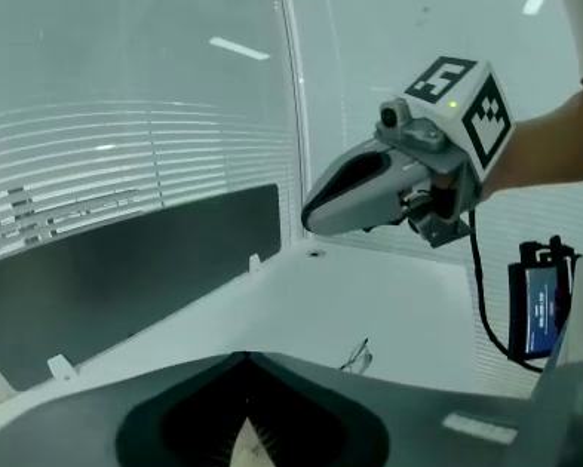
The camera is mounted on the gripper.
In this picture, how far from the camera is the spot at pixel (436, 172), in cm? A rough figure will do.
14 cm
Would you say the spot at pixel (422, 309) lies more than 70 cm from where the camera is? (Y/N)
N
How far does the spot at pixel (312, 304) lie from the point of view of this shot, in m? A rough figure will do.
0.51 m
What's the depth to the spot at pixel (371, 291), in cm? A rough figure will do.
57 cm
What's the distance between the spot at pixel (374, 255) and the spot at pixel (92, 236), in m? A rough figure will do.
0.81 m
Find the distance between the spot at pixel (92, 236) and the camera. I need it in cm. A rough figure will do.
28 cm
